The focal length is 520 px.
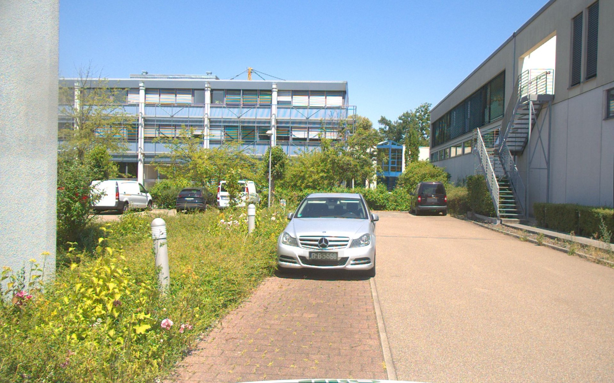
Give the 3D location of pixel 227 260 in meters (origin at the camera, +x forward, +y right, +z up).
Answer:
(7.34, -1.20, -0.98)

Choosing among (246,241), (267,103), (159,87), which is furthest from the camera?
(267,103)

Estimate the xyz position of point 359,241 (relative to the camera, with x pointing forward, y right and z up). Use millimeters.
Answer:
(9052, 830, -896)

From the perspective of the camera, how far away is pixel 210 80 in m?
53.6

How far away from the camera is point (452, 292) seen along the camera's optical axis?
26.1 feet

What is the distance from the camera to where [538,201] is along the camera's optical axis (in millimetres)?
23729

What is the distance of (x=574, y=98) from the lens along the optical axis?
790 inches

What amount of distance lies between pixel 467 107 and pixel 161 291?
3791 centimetres

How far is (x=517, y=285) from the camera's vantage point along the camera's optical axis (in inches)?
343

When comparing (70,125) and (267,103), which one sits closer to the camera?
(70,125)

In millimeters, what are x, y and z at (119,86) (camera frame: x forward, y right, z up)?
(46704, -17441, 8762)

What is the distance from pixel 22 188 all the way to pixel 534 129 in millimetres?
22034

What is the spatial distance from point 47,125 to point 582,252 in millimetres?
12336

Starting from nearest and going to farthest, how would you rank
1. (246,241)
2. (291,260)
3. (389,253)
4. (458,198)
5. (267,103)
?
(291,260), (246,241), (389,253), (458,198), (267,103)

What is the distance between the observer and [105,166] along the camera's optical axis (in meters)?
32.1

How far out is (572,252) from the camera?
1327 cm

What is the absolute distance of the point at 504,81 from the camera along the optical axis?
98.7 ft

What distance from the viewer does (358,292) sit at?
7747 mm

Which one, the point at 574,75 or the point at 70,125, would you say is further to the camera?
the point at 70,125

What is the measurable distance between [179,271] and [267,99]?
46326 mm

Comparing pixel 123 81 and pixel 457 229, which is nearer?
pixel 457 229

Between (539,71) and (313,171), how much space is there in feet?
50.7

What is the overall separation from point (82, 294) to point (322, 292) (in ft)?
13.0
